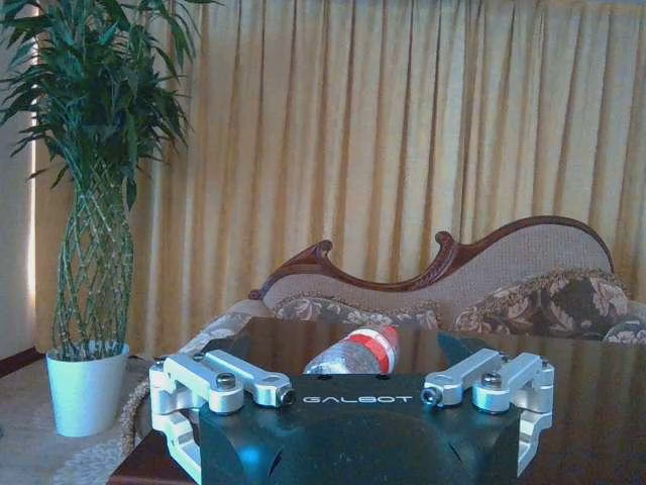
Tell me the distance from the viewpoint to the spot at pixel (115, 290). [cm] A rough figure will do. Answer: 185
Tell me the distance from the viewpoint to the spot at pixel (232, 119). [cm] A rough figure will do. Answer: 236
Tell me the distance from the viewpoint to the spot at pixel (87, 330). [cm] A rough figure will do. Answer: 189
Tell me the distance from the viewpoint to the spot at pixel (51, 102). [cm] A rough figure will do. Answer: 156
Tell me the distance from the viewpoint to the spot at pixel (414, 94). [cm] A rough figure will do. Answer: 233
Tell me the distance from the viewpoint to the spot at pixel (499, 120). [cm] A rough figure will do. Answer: 237
